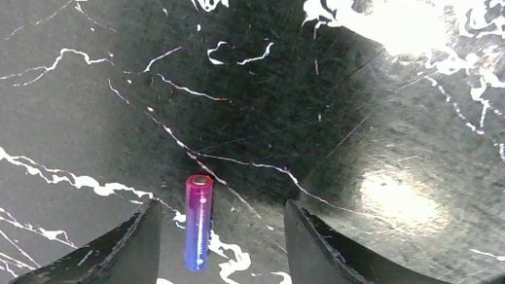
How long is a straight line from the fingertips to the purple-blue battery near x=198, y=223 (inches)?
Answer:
0.6 inches
